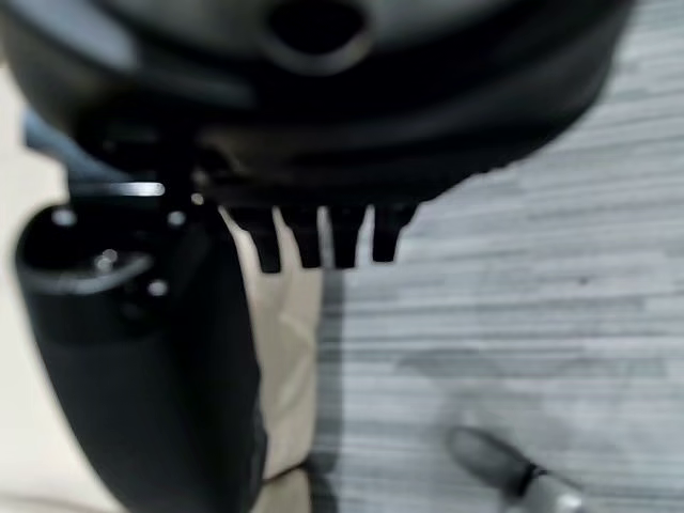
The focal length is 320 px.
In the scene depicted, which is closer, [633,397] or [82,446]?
[82,446]

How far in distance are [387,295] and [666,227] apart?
0.51 metres

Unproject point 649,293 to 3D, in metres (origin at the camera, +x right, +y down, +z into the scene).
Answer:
(0.531, 0.044, 0.555)

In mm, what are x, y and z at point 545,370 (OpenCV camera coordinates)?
(361, 181, 572)

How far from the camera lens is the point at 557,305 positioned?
59.3cm

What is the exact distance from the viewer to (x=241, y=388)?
0.334ft

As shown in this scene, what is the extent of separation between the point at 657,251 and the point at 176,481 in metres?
0.77

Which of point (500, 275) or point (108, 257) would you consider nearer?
point (108, 257)

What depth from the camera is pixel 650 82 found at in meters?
0.64

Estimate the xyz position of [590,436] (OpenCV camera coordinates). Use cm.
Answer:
(40.6, 27.5, 52.5)

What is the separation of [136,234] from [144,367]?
1.15 inches

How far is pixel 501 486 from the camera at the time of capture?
539 mm

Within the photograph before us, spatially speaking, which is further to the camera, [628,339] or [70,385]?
[628,339]

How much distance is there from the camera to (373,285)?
0.71m

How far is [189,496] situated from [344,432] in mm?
604

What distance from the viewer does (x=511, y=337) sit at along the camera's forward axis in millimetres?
601

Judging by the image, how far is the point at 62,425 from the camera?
0.30 m

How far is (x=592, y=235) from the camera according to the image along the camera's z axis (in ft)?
1.99

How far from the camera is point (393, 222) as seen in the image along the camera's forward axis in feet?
0.39

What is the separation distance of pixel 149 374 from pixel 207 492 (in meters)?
0.05

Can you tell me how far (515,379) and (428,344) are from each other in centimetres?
16.0
